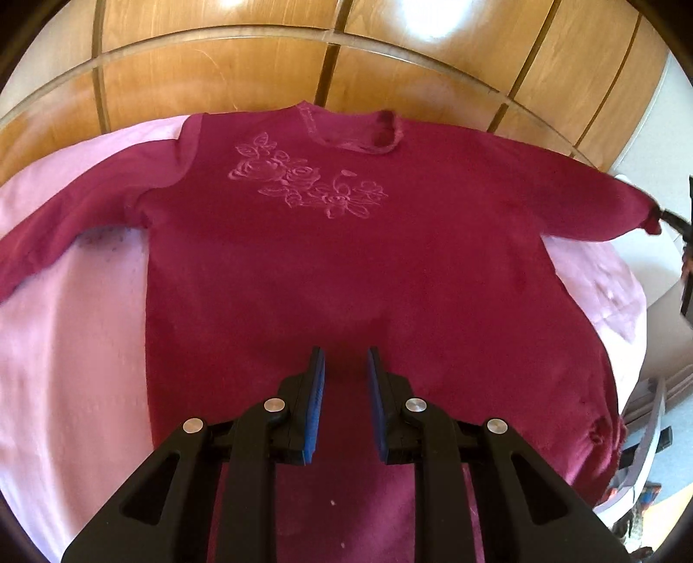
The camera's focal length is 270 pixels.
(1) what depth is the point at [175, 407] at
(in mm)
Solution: The depth is 100 millimeters.
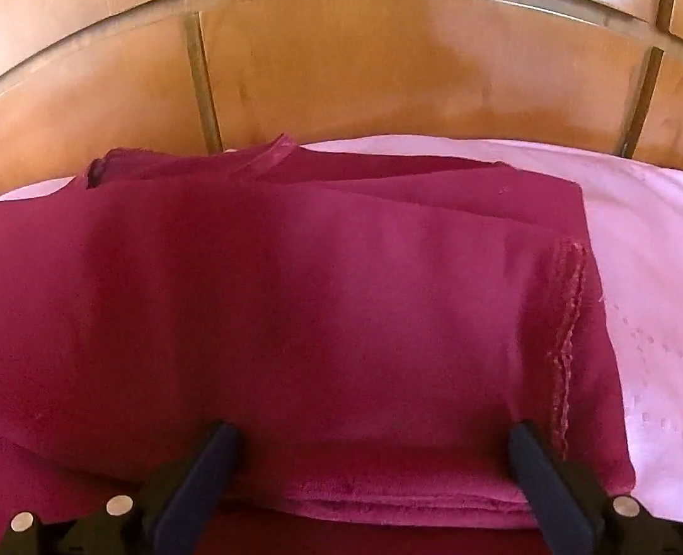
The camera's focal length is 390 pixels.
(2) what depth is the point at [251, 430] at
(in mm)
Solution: The depth is 107 millimeters.
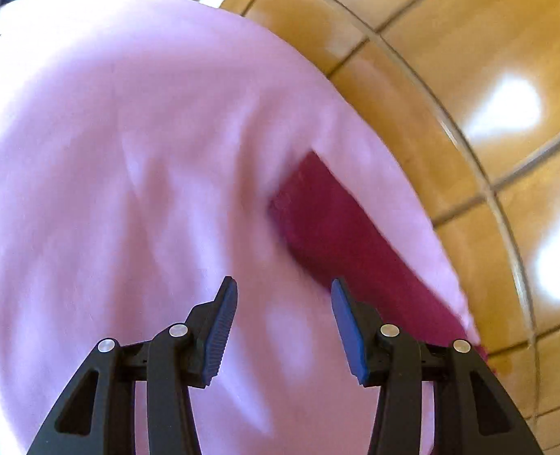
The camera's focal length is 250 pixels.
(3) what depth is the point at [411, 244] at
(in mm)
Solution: The depth is 277 millimeters.
